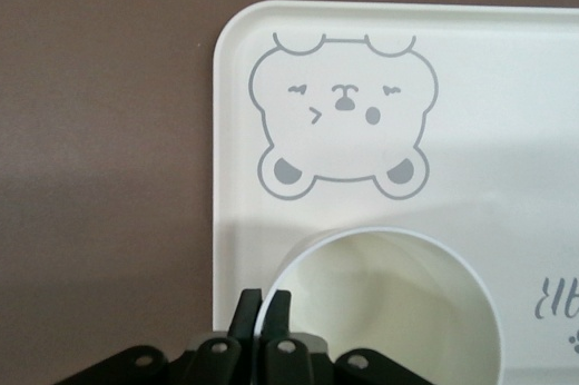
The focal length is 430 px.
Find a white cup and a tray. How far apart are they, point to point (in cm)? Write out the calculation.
White cup: pixel (388, 290), depth ≈ 21.2 cm
Tray: pixel (499, 150), depth ≈ 24.1 cm
Gap in the image plane ≈ 9.9 cm
Depth gap = 24.1 - 21.2 = 2.9 cm
Total distance = sqrt(gap in the image plane^2 + depth gap^2) = sqrt(9.9^2 + 2.9^2) = 10.3 cm
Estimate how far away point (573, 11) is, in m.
0.234
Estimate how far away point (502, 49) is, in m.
0.241
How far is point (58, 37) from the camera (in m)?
0.231
